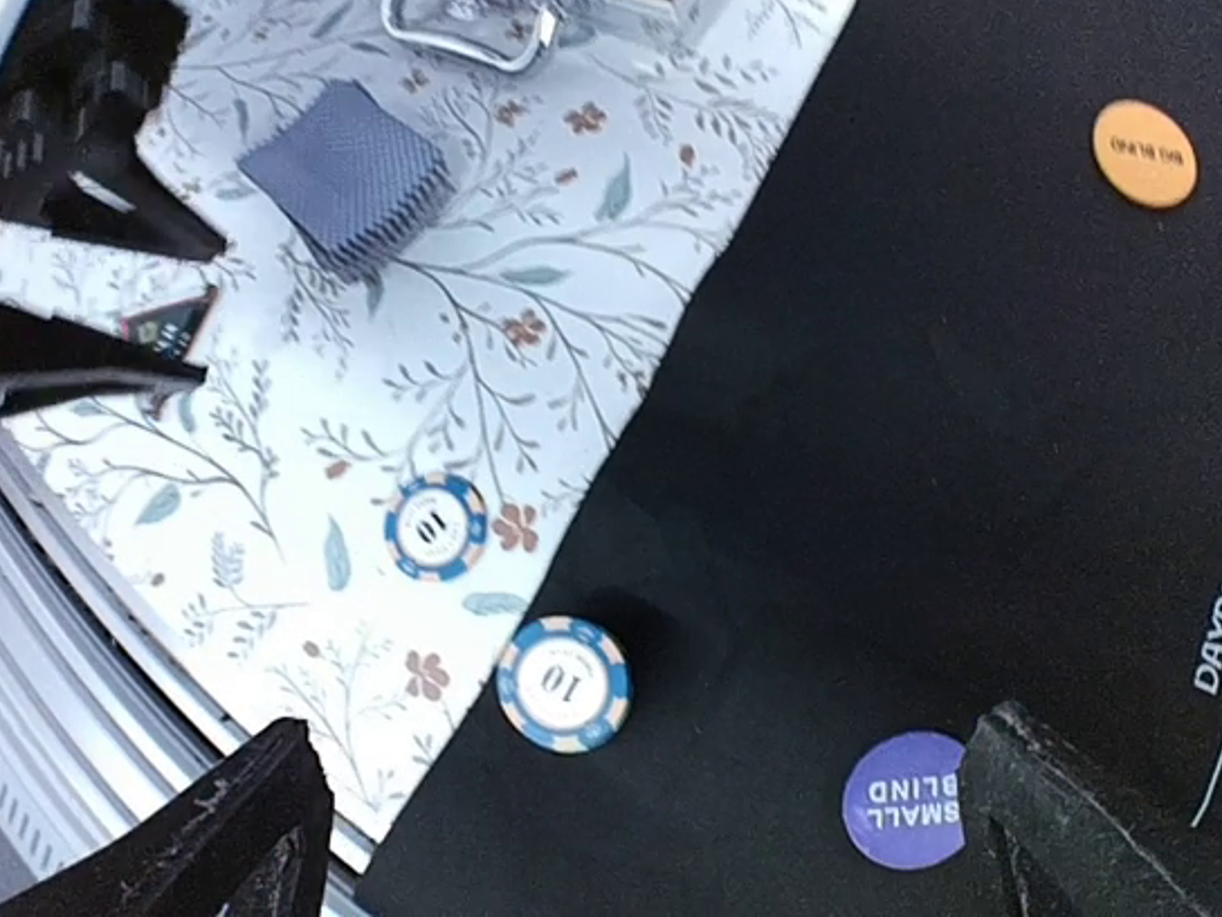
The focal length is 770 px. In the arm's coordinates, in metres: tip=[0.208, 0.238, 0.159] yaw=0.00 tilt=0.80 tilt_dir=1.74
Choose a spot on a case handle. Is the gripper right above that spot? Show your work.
Case handle: at (549, 23)
Spot straight below the gripper: (723, 690)
Error right in the picture ≈ -0.058 m
Error up in the picture ≈ 0.263 m
Picture right, in the arm's axes = (cos(yaw), sin(yaw)) = (cos(0.00), sin(0.00)) = (1.000, 0.000)
Picture up, in the arm's axes = (-sin(yaw), cos(yaw)) = (0.000, 1.000)
Move = error right × picture right + error up × picture up = -0.058 × (1.000, 0.000) + 0.263 × (0.000, 1.000) = (-0.058, 0.263) m
Goal = tip + move = (0.208, 0.238) + (-0.058, 0.263) = (0.150, 0.501) m
Length of the move = √((-0.058)² + 0.263²) = 0.269 m
Lined up (within 0.02 m)? 0.269 ≥ 0.02, so no
